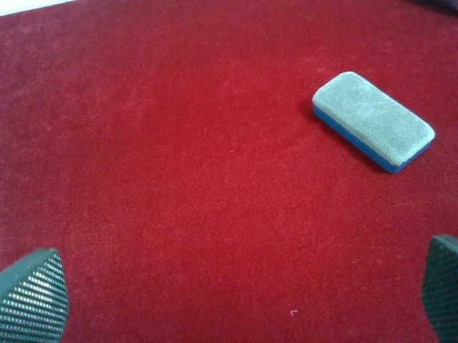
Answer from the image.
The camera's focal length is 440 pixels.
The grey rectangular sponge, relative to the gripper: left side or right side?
right
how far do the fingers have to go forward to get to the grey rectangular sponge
0.291 metres
